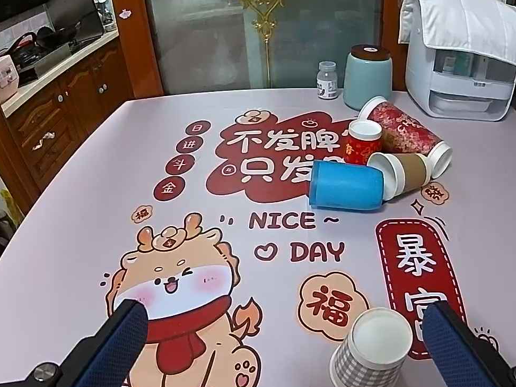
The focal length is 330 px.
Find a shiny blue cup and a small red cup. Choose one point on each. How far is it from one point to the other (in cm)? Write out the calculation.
Shiny blue cup: pixel (337, 185), depth ≈ 43.7 cm
Small red cup: pixel (364, 132), depth ≈ 48.8 cm
Difference across the image ≈ 10.2 cm
Depth difference = 48.8 − 43.7 = 5.1 cm
Straight-line distance = √(difference across the image² + depth difference²) = √(10.2² + 5.1²) = 11.4 cm
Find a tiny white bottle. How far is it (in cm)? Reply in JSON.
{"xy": [325, 82], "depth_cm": 72.2}
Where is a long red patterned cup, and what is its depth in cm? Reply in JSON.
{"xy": [405, 134], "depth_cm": 50.9}
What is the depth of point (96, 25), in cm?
170.4
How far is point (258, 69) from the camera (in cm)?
83.1
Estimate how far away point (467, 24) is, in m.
0.500
